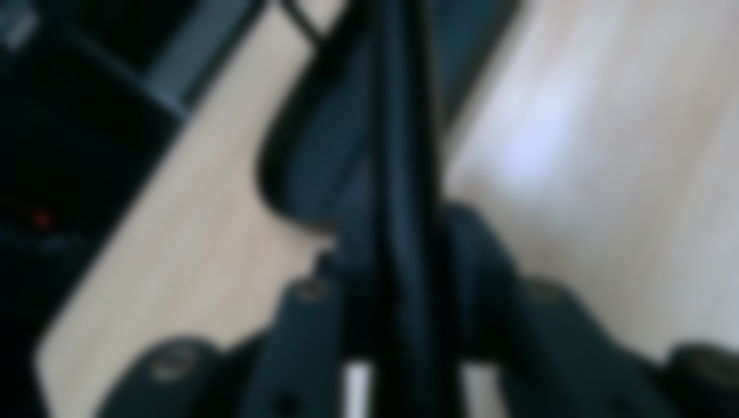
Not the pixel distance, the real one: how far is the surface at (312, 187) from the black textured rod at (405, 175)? I get 22.5 cm.
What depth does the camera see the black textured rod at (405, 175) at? 9.7 cm, roughly.
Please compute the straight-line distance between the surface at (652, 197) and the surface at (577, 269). Looks like 5.1 cm.
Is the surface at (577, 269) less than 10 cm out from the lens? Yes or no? no
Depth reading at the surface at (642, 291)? The camera is 17.3 cm from the surface at (642, 291).
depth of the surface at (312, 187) Approximately 31.5 cm.
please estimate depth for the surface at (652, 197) Its depth is about 18.7 cm.
